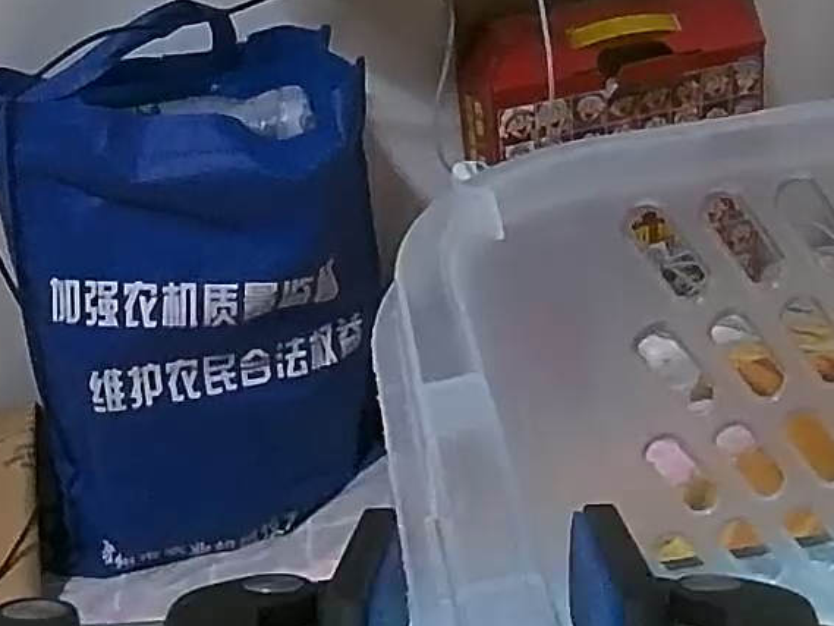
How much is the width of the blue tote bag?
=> 244 mm
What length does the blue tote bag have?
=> 378 mm
